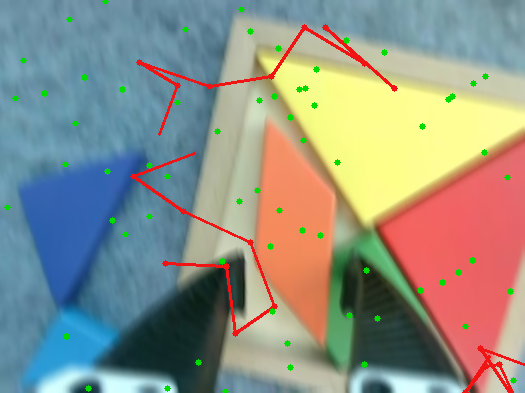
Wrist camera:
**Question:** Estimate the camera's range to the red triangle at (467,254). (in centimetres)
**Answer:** The camera is 12.4 centimeters from the red triangle at (467,254).

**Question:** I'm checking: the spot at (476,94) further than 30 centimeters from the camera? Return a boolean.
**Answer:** false

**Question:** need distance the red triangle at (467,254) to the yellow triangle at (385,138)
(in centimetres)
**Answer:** About 4.7 centimeters apart.

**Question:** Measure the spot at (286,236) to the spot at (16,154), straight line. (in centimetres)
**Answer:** It's about 10.7 centimeters.

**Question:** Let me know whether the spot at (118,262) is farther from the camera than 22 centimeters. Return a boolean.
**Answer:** false

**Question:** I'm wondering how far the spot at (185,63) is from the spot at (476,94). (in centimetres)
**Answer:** I'd say 10.0 centimeters.

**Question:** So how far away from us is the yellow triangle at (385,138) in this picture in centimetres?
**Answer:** 12.4 centimeters from the camera.

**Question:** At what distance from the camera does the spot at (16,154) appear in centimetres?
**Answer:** The camera is 14.0 centimeters from the spot at (16,154).

